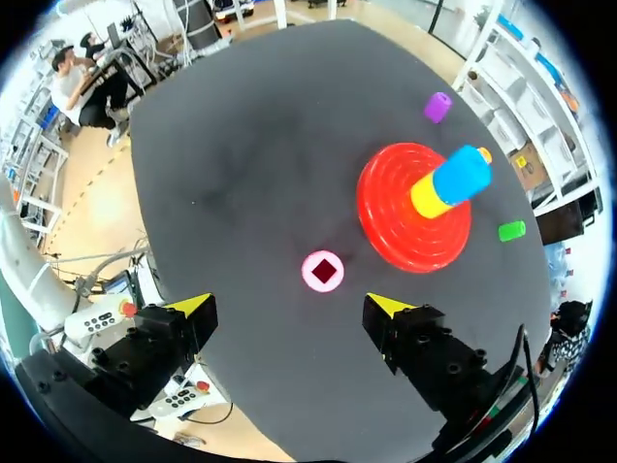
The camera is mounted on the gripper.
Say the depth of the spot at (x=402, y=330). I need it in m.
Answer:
0.068
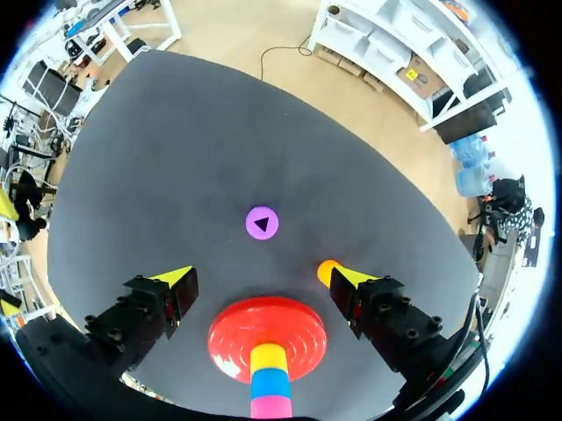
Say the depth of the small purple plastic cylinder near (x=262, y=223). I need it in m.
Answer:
0.175
